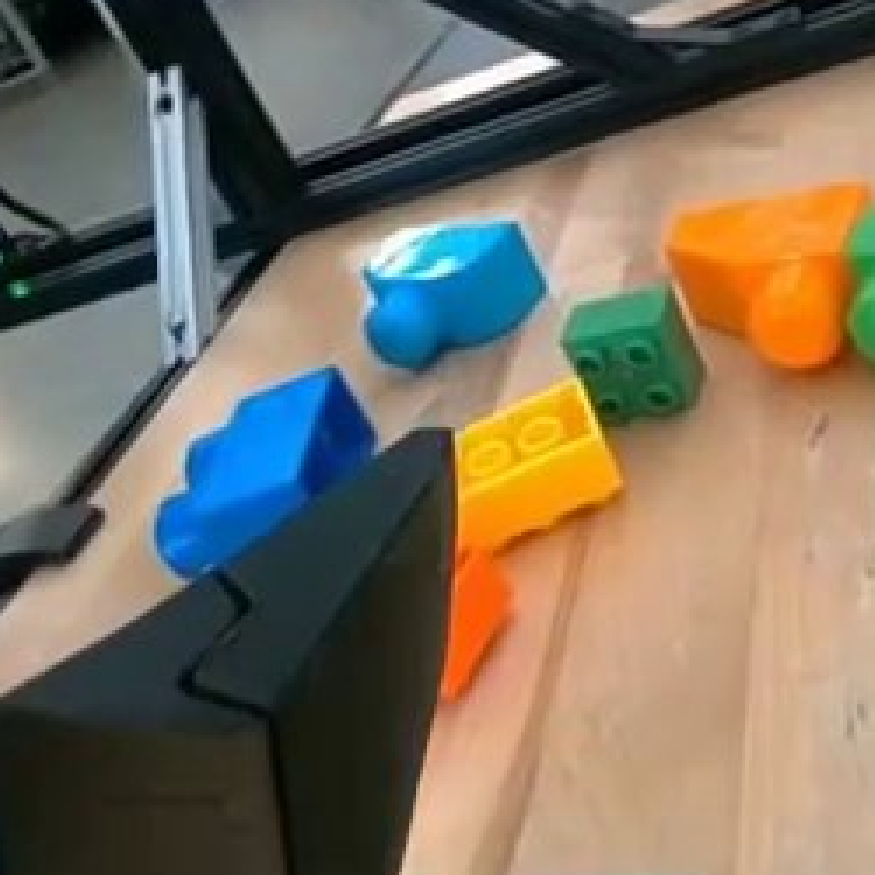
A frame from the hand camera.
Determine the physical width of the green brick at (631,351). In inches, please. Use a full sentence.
The span of the green brick at (631,351) from edge to edge is 1.3 inches.
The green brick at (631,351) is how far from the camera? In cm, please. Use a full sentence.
The range from the camera to the green brick at (631,351) is 32.2 centimeters.
